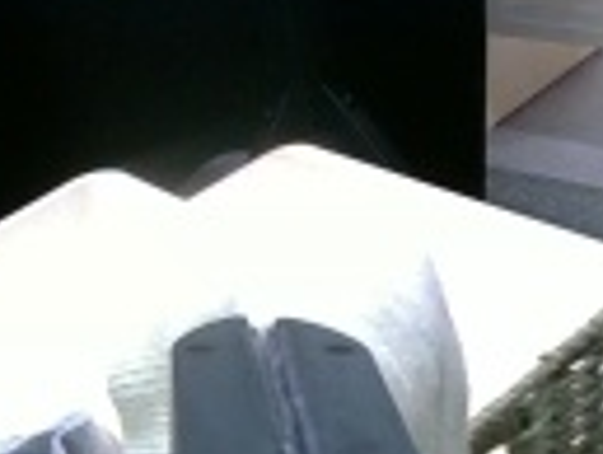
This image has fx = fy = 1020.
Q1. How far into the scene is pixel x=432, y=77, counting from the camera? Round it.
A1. 1.6 m.

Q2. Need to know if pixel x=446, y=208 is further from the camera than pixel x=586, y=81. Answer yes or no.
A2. No.

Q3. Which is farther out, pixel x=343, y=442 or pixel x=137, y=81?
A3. Pixel x=137, y=81.

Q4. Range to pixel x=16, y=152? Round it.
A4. 1.5 m.

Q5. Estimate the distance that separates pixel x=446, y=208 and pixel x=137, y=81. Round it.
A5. 1.0 m.

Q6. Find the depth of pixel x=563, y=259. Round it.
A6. 0.6 m.

